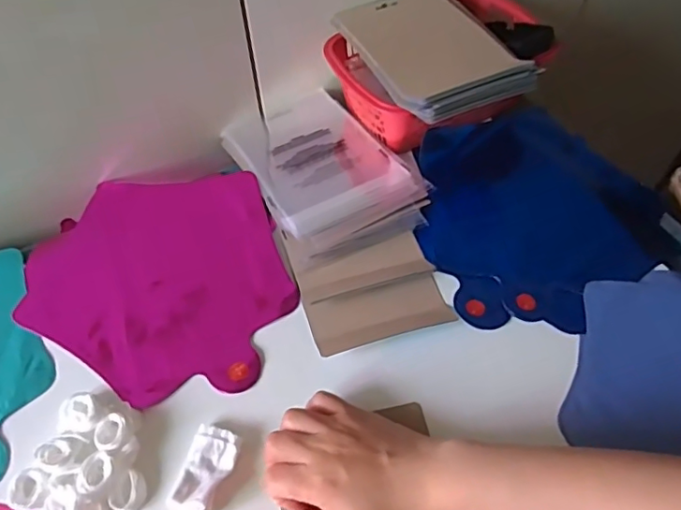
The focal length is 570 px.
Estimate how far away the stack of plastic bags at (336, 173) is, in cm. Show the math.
Edge pixels: (245, 115), (337, 246)
True size ≈ 15.8 cm
Size in the image = sqrt((337 - 245)^2 + (246 - 115)^2) = 160 px
Distance = focal length * true size / size in the image = 570 * 15.8 / 160 = 56.3 cm
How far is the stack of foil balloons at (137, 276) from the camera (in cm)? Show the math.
Edge pixels: (18, 304), (298, 304)
True size ≈ 25.3 cm
Size in the image = 298 - 18 = 280 px
Distance = focal length * true size / size in the image = 570 * 25.3 / 280 = 51.5 cm
